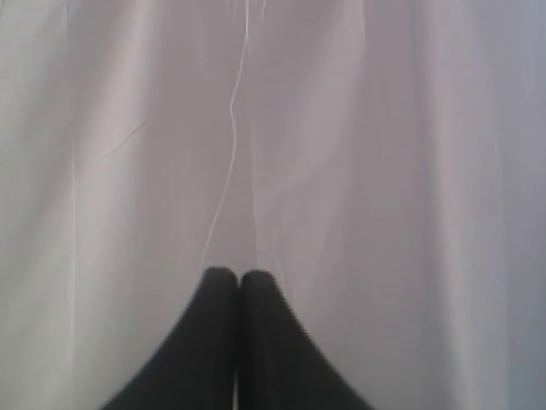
**Question:** Does the photo show a pale curtain? (Y/N)
**Answer:** Y.

**Question:** Estimate how far from the lens the surface at 163,4 is.
**Answer:** 30.8in.

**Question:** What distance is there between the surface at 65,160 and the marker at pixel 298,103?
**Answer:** Not visible.

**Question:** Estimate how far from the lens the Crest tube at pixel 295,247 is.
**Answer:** Not visible.

